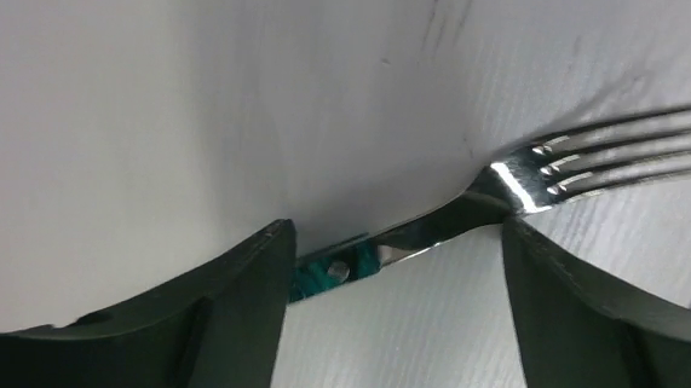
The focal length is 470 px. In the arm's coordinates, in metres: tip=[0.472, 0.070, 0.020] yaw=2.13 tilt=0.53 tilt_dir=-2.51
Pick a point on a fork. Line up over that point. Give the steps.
Fork: at (547, 171)
Spot straight below the gripper: (396, 230)
Gap right in the image ≈ 0.045 m
Gap up in the image ≈ 0.020 m
Image right, in the arm's axes = (cos(yaw), sin(yaw)) = (cos(2.13), sin(2.13)) = (-0.531, 0.848)
Image up, in the arm's axes = (-sin(yaw), cos(yaw)) = (-0.848, -0.531)
Move = gap right × image right + gap up × image up = 0.045 × (-0.531, 0.848) + 0.020 × (-0.848, -0.531) = (-0.041, 0.028) m
Goal = tip + move = (0.472, 0.070) + (-0.041, 0.028) = (0.431, 0.098) m
Length of the move = √((-0.041)² + 0.028²) = 0.050 m
Lined up to begin with (within 0.02 m)? 0.050 ≥ 0.02, so no
